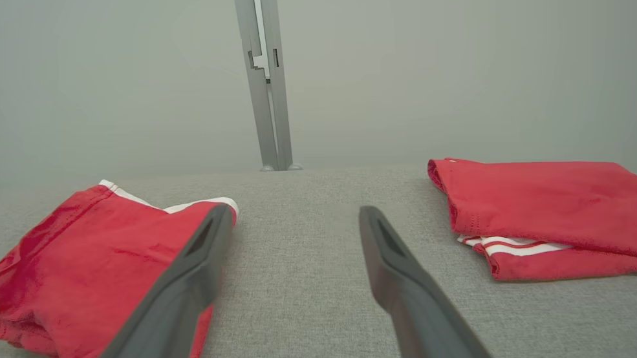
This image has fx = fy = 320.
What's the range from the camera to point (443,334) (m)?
0.067 m
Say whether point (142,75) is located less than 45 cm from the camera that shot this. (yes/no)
no
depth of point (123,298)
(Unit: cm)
20.8 cm
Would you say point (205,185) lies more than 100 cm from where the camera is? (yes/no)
no
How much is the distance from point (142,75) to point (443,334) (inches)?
31.0 in
